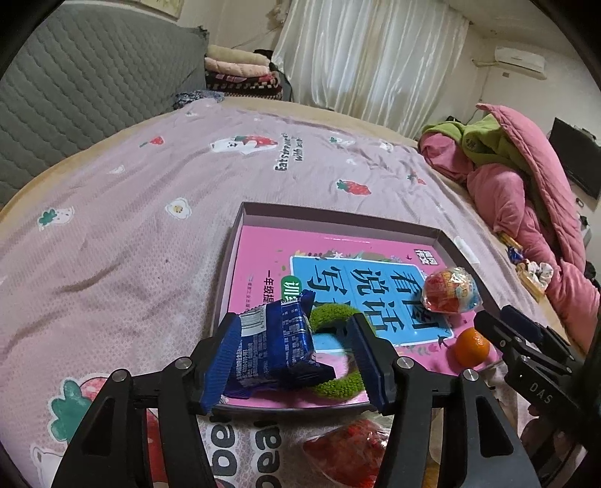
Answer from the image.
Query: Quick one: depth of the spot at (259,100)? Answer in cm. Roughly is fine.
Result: 120 centimeters
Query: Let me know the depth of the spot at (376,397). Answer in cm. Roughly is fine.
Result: 7 centimeters
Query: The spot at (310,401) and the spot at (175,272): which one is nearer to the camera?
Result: The spot at (310,401)
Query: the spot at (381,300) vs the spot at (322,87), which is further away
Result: The spot at (322,87)
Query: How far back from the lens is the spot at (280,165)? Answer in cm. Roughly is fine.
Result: 43 centimeters
